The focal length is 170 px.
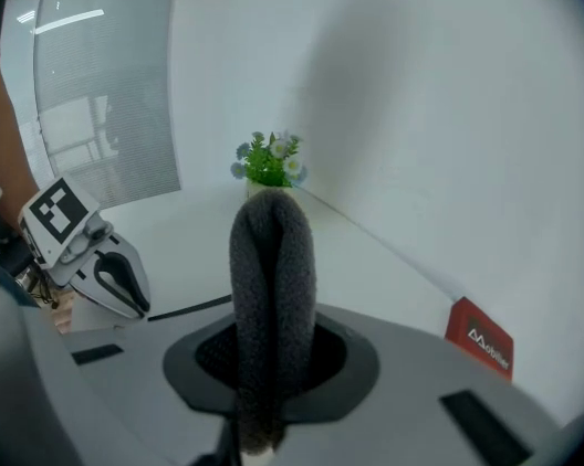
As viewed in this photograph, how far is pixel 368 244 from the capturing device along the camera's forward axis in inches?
14.39

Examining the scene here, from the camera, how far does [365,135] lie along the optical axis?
1.066 ft

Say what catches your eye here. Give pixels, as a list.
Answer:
- folded dark grey cloth (273, 267)

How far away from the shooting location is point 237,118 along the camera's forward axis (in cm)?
69.8

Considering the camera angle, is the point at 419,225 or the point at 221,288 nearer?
the point at 221,288

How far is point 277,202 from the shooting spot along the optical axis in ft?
0.24

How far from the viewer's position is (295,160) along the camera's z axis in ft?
0.91

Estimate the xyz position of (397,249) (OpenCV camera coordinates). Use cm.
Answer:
(24.1, 4.0, 35.4)

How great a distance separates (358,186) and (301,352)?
1.288 ft

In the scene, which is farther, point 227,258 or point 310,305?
point 227,258

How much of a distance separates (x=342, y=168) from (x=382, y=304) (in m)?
0.32

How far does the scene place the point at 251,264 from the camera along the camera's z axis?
2.85 inches

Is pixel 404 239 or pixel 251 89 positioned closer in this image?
pixel 404 239

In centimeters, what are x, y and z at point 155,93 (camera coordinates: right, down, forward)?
(-97.9, -100.4, 73.3)

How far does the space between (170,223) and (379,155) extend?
0.49 metres

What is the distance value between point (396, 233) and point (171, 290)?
1.451 feet

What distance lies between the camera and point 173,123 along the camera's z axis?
3.129 ft

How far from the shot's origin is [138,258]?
0.18 meters
